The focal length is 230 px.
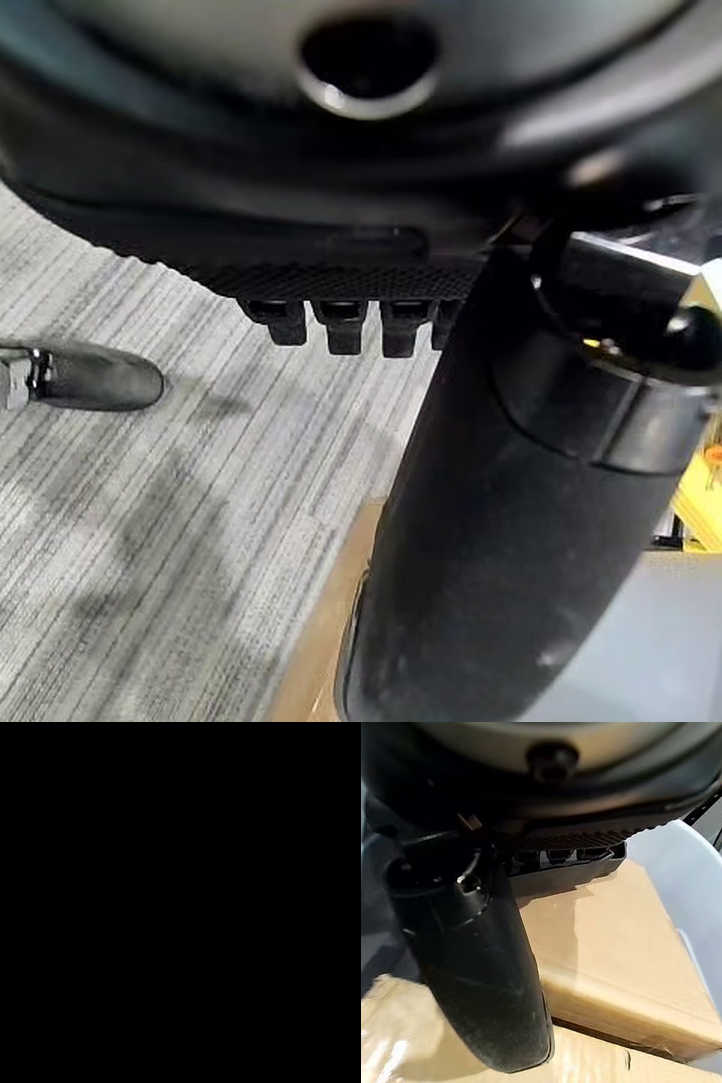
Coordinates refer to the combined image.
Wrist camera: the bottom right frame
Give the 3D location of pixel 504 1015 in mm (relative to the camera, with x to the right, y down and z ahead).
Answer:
(-11, 35, 69)

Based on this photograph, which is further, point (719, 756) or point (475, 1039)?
point (475, 1039)

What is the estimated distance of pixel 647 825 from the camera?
0.064 meters

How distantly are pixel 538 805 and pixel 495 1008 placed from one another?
0.058 m

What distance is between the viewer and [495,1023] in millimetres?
70

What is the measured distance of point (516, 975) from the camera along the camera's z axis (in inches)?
2.59

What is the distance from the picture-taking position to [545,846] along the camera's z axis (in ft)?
0.229

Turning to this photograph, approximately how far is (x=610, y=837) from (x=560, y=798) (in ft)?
0.082

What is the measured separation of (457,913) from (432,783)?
0.029 m

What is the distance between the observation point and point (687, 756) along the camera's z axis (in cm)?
4.8

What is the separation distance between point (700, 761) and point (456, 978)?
3.02 inches

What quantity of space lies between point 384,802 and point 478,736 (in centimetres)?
2.8

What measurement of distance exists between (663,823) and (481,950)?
61 millimetres

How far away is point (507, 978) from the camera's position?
0.064 metres

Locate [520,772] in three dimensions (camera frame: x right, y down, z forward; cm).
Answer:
(-0.4, -2.6, 4.7)

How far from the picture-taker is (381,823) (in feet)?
0.182

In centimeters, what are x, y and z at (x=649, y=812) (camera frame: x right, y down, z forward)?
(2.7, -2.2, 5.9)

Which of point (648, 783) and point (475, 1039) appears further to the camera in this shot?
point (475, 1039)

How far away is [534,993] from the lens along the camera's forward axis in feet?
0.238

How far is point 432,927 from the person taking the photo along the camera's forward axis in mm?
55
